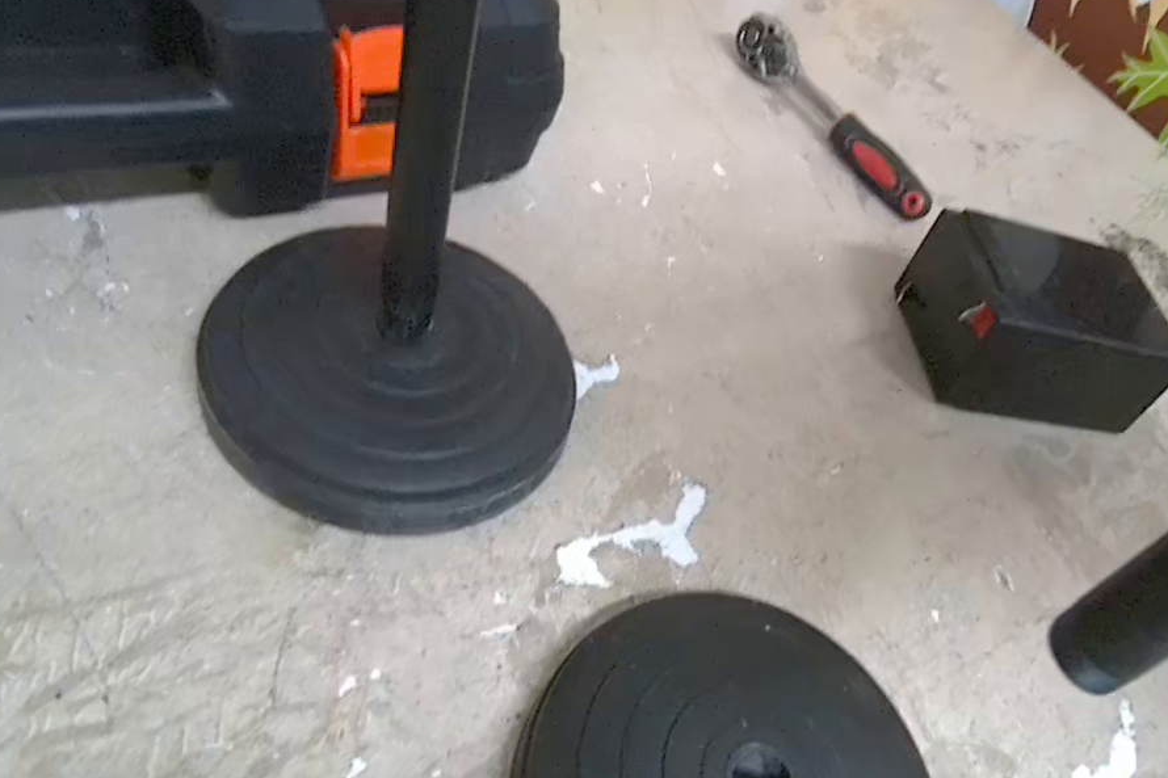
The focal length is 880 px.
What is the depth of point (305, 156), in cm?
28.9
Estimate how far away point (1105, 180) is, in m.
0.576
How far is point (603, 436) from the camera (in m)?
0.298
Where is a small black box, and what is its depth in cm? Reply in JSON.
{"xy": [1033, 319], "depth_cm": 34.1}
